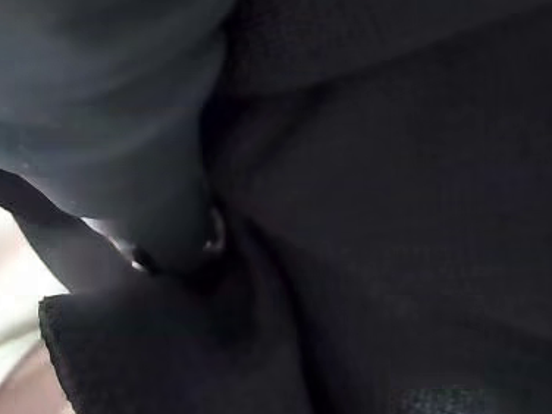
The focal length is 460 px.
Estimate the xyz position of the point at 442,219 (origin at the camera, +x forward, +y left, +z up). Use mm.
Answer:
(70, -25, -2)

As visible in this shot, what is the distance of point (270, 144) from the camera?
0.240ft

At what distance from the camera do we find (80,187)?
6.7 centimetres

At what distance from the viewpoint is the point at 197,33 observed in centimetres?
6.4

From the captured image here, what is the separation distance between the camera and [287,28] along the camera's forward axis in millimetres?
68

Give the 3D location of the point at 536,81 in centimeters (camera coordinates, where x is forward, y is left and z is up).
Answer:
(6.0, -3.4, 1.6)

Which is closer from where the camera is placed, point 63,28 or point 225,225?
point 63,28

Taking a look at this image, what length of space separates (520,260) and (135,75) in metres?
0.059

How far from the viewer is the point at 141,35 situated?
60 millimetres

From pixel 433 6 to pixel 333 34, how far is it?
0.014m

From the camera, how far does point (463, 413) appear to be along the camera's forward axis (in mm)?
74

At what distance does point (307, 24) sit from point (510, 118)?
0.031 meters

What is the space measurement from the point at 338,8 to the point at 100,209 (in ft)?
0.151

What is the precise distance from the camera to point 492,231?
0.066 m

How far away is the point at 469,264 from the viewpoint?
69 millimetres

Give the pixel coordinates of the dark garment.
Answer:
(488,147)
